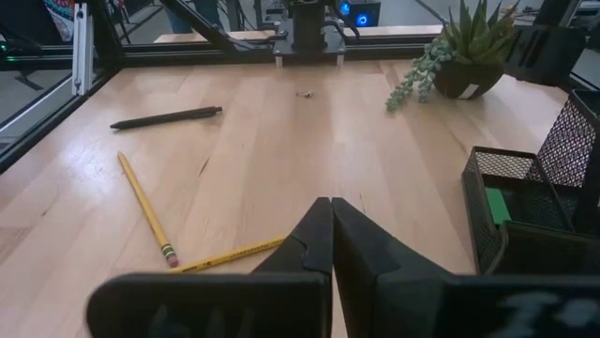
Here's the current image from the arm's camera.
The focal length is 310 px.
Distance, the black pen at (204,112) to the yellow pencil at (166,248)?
21.7 centimetres.
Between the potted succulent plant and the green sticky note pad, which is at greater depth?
The potted succulent plant.
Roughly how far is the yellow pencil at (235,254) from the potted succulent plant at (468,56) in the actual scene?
35.1 centimetres.
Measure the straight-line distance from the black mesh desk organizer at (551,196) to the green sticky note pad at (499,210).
4.3 centimetres.
